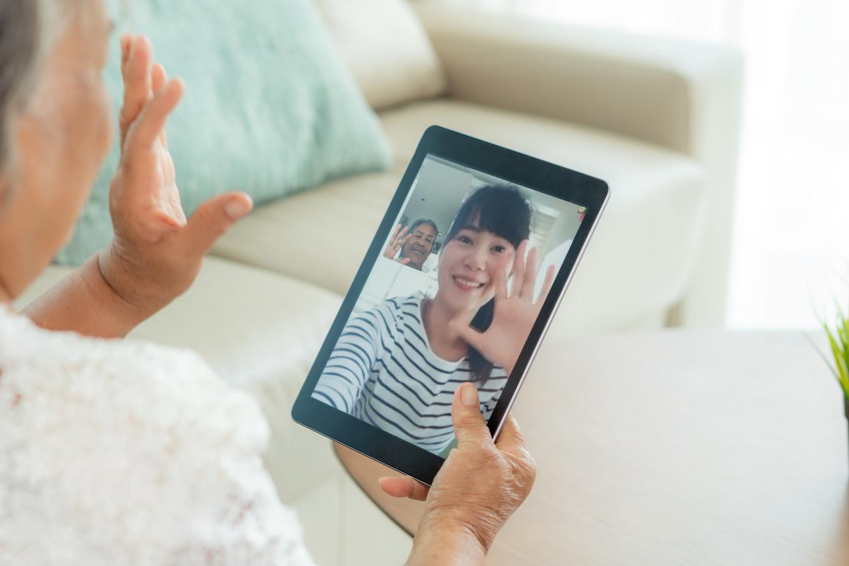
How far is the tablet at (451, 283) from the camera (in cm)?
100.3
